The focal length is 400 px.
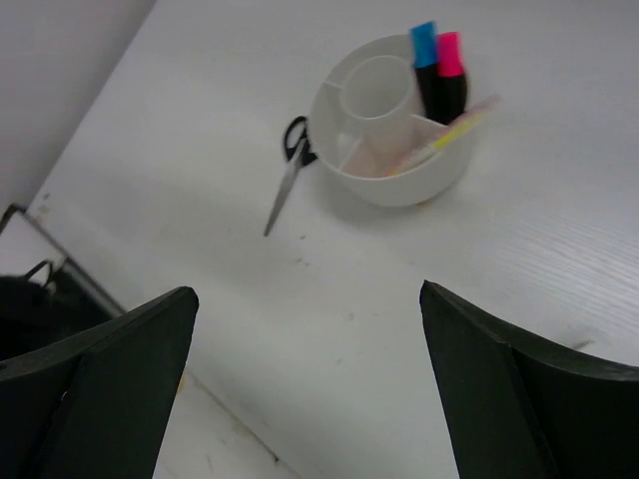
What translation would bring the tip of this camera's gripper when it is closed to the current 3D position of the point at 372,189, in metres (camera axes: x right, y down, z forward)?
(0.051, -0.066, 0.203)

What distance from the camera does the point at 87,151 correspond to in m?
0.676

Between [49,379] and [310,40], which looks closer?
[49,379]

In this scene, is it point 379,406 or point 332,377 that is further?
point 332,377

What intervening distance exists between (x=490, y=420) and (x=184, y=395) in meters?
0.444

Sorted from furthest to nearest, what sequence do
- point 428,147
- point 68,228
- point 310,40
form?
1. point 68,228
2. point 310,40
3. point 428,147

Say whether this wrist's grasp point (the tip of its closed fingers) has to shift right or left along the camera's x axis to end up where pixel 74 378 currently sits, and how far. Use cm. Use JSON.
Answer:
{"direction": "left", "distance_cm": 4.3}

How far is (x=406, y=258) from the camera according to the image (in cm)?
39.9

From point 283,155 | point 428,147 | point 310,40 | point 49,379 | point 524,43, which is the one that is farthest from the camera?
point 310,40

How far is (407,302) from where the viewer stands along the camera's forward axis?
1.269 ft

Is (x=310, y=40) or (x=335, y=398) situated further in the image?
(x=310, y=40)

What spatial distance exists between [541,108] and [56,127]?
30.68 inches

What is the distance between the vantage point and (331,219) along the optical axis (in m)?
0.446

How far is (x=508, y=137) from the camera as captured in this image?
39.1 centimetres

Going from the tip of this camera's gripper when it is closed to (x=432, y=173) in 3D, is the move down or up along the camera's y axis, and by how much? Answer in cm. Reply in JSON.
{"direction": "up", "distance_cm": 7.8}

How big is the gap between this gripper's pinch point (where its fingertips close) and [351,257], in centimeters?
27.7

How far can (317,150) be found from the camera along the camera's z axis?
1.203 ft

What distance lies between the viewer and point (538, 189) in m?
0.367

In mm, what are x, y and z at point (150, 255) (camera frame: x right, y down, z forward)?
(-238, 19, 546)

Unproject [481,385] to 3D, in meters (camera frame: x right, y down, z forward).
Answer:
(0.038, 0.034, 0.092)

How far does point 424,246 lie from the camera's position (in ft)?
1.295

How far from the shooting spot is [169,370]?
12.3 centimetres

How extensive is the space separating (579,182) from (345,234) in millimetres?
227

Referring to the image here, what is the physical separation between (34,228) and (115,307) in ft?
0.889

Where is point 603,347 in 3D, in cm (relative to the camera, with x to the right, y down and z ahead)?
(22.7, 8.5, 31.4)

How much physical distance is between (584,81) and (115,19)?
0.758 metres

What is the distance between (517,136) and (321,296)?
256mm
